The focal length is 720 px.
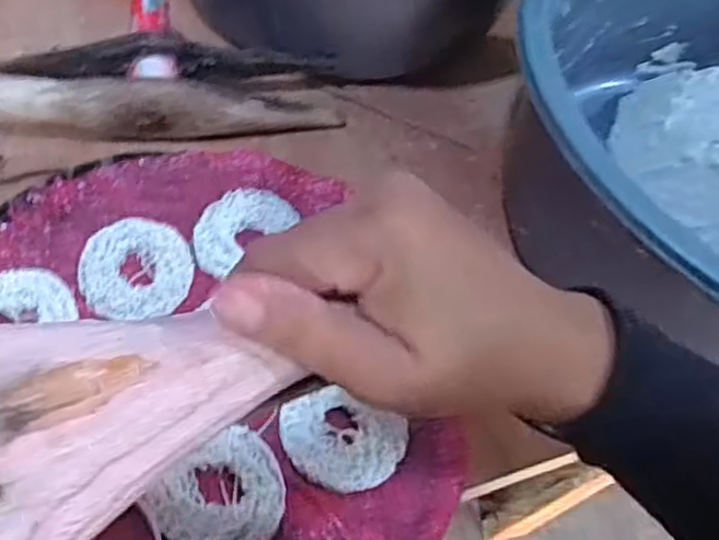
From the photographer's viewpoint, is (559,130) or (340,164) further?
(340,164)

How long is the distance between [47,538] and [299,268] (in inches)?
3.88

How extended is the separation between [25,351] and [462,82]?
57.0 centimetres

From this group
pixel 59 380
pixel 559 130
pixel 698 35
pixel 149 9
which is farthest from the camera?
pixel 698 35

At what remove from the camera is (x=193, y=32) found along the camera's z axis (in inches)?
26.12

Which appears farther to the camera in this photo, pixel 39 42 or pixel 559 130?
pixel 39 42

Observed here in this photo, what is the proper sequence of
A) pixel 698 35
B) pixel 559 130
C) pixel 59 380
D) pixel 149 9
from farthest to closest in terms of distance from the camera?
pixel 698 35
pixel 149 9
pixel 559 130
pixel 59 380

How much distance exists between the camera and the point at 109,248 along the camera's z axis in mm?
501

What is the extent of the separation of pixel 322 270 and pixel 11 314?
33.5 centimetres

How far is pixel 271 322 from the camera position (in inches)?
8.13

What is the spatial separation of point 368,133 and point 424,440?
0.885ft

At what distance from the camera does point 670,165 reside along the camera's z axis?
0.615 m

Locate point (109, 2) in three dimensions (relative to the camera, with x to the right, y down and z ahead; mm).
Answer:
(-240, -257, 645)

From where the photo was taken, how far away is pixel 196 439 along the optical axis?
20.5cm

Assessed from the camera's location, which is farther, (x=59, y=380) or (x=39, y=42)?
(x=39, y=42)

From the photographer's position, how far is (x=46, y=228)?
0.503m

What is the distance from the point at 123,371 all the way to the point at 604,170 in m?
0.305

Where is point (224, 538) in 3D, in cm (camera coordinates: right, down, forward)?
(-8.1, 15.3, 43.2)

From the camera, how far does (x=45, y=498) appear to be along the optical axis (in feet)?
0.583

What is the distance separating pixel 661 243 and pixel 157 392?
294 mm

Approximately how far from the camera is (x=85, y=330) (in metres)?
0.199

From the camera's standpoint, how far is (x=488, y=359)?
0.750 feet

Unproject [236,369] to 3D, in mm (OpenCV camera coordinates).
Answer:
(-37, 28, 212)
